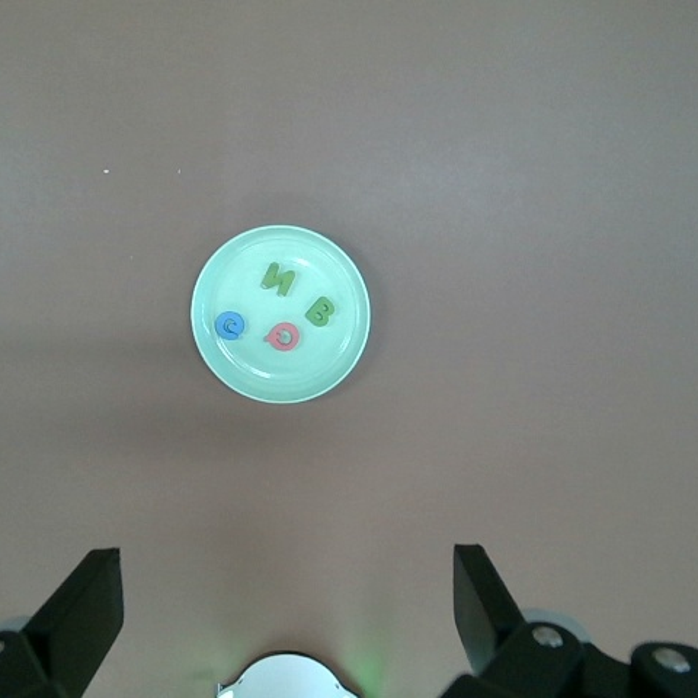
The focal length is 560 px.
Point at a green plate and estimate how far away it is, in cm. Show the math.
Position in the image: (281, 301)
Opposite edges: (191, 314), (370, 314)
Size in the image = 370 − 191 = 179 px
True size ≈ 20.0 cm
Distance = focal length × true size ÷ size in the image = 560 × 20.0 ÷ 179 = 62.6 cm
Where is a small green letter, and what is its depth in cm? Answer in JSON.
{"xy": [323, 309], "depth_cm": 64.2}
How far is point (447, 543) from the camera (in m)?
0.692
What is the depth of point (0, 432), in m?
0.681
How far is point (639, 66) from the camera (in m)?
0.592
